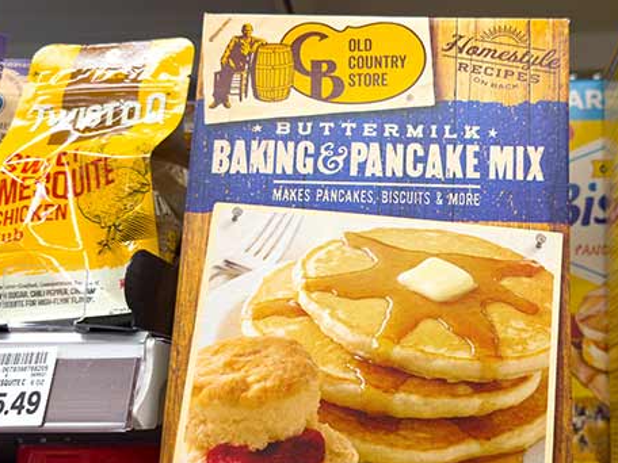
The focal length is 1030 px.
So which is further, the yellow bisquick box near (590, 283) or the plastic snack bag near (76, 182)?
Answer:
the yellow bisquick box
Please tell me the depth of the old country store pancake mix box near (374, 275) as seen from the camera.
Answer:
485 millimetres
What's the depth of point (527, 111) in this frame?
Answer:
507 millimetres
